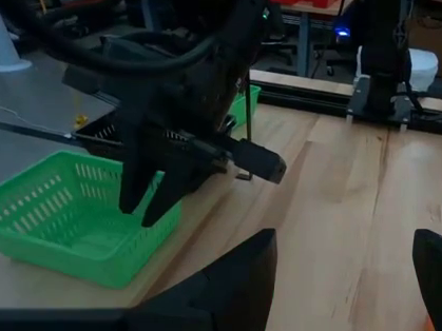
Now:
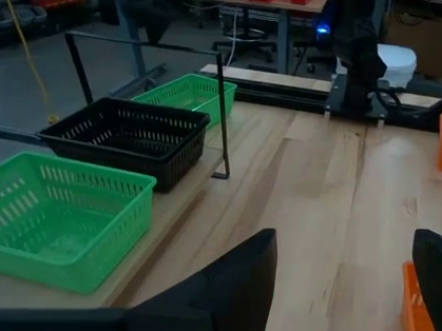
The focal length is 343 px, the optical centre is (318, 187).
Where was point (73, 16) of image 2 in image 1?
[102, 19]
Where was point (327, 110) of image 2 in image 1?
[349, 113]
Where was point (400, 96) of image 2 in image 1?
[422, 100]
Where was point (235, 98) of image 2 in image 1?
[258, 100]
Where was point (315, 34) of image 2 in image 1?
[335, 37]
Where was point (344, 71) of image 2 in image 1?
[366, 74]
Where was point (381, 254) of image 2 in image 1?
[404, 260]
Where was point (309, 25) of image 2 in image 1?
[329, 28]
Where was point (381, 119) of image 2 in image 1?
[404, 124]
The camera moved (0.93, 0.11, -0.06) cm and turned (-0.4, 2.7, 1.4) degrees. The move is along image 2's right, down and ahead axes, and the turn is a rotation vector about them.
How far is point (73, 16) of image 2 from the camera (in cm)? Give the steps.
Same point in image 1: (102, 19)
Lens distortion: small
Corrected for the turn = (102, 19) rotated by (0.4, -2.7, -1.4) degrees = (74, 16)
Shift in x = 74 - 73 = 1 px, too small to triangulate
Depth ≈ 362.2 cm
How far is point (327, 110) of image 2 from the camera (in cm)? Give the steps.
Same point in image 1: (349, 113)
Lens distortion: small
Corrected for the turn = (349, 113) rotated by (0.4, -2.7, -1.4) degrees = (331, 110)
Shift in x = 331 - 327 = 4 px, too small to triangulate
Depth ≈ 67.8 cm
